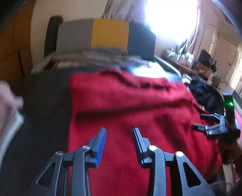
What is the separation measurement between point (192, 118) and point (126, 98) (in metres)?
0.222

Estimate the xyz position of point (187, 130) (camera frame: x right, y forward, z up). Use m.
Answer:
(0.177, 0.185, -0.067)

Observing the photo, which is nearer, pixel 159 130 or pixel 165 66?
pixel 159 130

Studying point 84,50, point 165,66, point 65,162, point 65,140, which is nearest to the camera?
point 65,162

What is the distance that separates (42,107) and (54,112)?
2.17 inches

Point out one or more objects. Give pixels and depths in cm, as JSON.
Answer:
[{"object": "cluttered shelf", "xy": [189, 59], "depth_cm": 108.0}, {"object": "red knit sweater", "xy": [136, 108], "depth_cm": 21.4}]

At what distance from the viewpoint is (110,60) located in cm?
69.8

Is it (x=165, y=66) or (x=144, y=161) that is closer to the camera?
(x=144, y=161)

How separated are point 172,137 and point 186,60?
1562 mm

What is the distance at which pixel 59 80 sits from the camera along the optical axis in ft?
0.984

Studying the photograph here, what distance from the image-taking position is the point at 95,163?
2.55 inches

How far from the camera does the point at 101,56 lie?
70.2 centimetres

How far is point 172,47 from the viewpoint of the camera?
3.894ft

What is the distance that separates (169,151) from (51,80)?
44.4 centimetres

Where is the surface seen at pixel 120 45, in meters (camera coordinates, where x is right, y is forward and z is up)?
(0.014, 0.827, 0.624)

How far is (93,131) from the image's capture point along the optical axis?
165mm

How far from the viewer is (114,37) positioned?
0.770 metres

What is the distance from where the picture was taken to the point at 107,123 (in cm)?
18.1
